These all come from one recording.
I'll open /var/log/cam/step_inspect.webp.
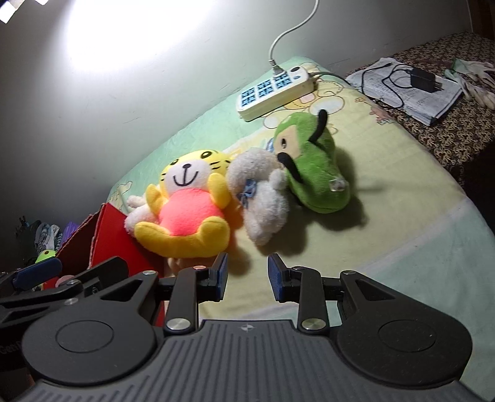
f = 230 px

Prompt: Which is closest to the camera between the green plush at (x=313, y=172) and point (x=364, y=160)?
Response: green plush at (x=313, y=172)

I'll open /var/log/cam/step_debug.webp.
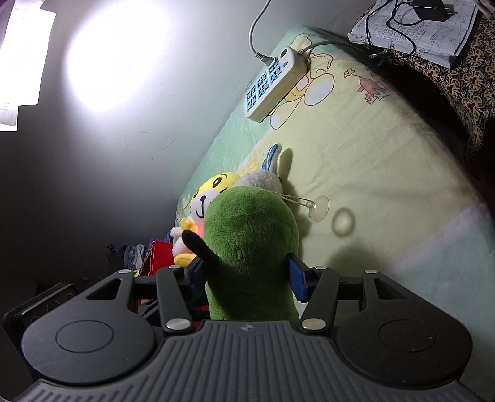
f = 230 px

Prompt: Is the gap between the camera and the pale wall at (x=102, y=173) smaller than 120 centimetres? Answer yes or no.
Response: yes

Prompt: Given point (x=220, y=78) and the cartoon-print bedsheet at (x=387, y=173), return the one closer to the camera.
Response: cartoon-print bedsheet at (x=387, y=173)

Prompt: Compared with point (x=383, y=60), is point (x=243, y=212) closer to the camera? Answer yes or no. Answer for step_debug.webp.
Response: yes

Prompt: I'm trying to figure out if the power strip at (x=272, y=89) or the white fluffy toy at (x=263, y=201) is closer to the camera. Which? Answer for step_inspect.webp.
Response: white fluffy toy

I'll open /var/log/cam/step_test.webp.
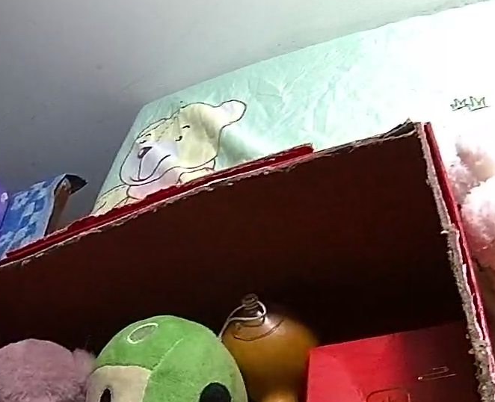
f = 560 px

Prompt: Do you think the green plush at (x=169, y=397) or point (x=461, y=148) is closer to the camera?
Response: green plush at (x=169, y=397)

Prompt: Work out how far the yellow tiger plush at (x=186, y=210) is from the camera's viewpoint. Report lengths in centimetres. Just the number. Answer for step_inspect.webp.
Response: 28.7

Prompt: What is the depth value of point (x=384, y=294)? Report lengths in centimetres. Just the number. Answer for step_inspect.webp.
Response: 6.7

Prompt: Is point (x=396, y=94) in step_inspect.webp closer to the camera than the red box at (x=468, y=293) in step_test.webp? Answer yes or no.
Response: no

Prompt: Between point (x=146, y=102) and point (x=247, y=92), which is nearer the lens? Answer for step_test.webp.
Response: point (x=247, y=92)

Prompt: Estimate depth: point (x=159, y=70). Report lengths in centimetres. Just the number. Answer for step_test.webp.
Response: 68.6

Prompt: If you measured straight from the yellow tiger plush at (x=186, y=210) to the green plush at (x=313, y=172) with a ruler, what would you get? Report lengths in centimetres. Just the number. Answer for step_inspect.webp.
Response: 16.2

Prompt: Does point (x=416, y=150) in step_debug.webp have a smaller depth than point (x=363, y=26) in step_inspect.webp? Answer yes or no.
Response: yes

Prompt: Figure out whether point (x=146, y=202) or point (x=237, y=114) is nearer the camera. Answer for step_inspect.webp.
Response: point (x=146, y=202)

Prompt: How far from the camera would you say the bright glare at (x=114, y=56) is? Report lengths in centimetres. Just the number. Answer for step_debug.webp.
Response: 45.8

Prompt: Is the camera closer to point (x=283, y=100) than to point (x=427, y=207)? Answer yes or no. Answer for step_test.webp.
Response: no

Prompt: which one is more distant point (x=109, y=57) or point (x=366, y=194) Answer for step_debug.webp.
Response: point (x=109, y=57)

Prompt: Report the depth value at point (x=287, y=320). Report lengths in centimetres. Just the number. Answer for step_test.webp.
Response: 27.9

